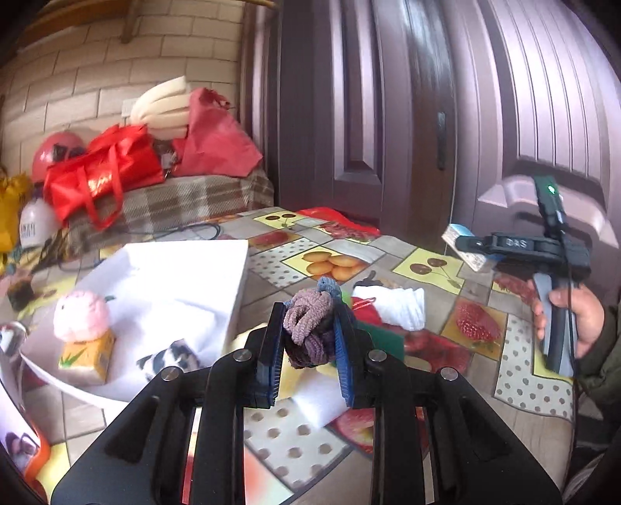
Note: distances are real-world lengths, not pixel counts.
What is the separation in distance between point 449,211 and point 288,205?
1.989 feet

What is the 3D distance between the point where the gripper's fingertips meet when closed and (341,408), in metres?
0.082

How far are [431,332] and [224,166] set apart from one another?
72.0cm

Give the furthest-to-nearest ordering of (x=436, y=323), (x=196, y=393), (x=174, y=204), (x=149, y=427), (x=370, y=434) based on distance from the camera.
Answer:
(x=174, y=204)
(x=436, y=323)
(x=370, y=434)
(x=196, y=393)
(x=149, y=427)

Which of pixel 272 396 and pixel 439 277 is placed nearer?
pixel 272 396

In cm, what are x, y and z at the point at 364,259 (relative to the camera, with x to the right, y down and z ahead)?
(10.0, 0.9, 41.3)

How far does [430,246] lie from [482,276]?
0.233 meters

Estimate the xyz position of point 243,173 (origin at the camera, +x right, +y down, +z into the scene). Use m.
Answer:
(-0.206, -0.263, 0.732)

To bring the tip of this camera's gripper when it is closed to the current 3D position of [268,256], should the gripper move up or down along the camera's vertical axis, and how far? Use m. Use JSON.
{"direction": "up", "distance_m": 0.030}

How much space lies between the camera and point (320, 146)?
0.907m

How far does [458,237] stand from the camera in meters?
0.254

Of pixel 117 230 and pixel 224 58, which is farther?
pixel 224 58

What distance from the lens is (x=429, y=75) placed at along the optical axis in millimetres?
406

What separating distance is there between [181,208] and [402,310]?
2.271 ft

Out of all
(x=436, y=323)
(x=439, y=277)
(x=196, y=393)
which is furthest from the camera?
(x=439, y=277)

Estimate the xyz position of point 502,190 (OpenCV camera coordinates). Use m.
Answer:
(0.527, -0.172, 0.467)

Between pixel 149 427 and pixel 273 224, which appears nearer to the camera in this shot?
pixel 149 427

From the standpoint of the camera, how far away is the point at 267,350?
82 millimetres

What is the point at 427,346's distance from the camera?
8.53 inches

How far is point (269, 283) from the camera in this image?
0.345m

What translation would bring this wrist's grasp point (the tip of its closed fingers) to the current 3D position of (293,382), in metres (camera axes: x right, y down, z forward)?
(-0.010, 0.057, 0.023)

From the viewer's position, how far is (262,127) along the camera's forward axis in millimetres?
852

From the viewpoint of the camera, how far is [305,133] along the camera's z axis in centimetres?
88.1

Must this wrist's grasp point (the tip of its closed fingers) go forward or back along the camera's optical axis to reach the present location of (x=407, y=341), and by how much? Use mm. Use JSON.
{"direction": "forward", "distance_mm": 97}

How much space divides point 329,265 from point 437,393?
1.108 feet

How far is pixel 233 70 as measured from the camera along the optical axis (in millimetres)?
898

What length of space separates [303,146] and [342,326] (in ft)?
3.036
